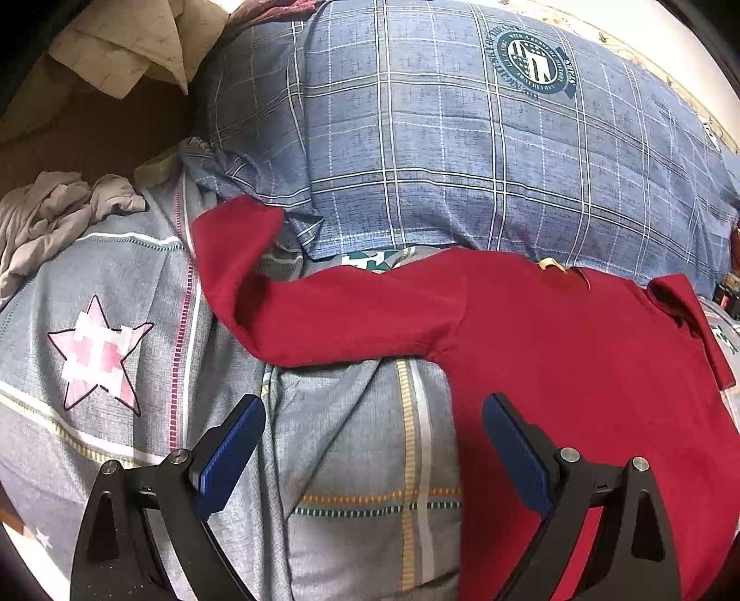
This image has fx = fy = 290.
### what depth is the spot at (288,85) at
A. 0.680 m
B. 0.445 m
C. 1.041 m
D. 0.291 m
D

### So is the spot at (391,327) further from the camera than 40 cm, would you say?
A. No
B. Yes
A

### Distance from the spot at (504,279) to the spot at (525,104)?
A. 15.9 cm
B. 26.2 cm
B

